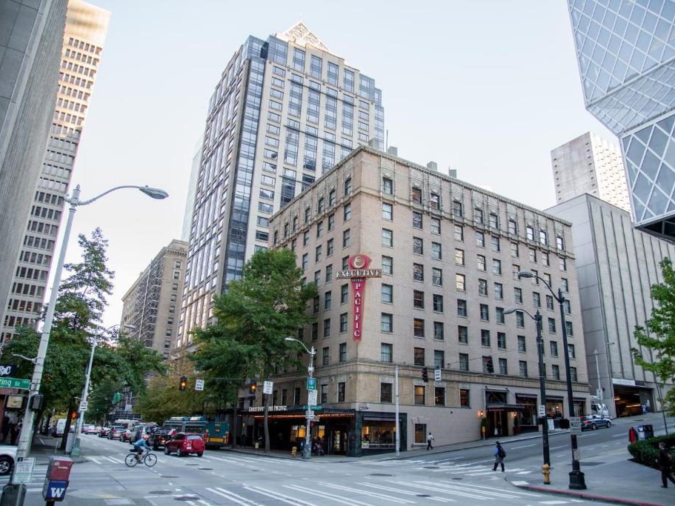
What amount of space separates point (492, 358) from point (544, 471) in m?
31.1

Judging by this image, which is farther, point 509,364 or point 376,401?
point 509,364

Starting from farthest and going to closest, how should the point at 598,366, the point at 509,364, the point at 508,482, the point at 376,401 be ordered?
the point at 598,366
the point at 509,364
the point at 376,401
the point at 508,482

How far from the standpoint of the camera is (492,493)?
19485mm

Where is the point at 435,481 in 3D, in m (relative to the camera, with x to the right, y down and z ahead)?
(4.65, 10.86, 23.52)

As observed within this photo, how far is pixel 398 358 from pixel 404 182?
18728 millimetres

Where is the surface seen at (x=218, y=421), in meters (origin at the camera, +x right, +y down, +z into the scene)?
(-11.84, 16.91, 50.35)

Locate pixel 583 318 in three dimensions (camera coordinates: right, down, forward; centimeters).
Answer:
(3608, 966, 7200)

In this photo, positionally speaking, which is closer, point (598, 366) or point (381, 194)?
point (381, 194)

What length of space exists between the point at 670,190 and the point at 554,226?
30911 mm

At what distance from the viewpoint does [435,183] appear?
2186 inches

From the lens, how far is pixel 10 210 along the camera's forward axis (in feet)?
110

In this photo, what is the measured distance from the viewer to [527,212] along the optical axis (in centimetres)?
6306

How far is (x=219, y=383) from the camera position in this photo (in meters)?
48.1

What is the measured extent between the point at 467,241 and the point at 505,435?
2091cm

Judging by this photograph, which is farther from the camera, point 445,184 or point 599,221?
point 599,221

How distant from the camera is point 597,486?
20934 mm

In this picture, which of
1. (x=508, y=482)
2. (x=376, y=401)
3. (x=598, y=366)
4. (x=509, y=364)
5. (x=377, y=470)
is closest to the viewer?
(x=508, y=482)

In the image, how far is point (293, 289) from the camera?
52.8 m

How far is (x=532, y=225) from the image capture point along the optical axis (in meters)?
63.0

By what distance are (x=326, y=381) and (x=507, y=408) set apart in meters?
19.0

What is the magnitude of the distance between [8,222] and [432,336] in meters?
36.7

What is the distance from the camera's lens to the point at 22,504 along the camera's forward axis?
11.6m
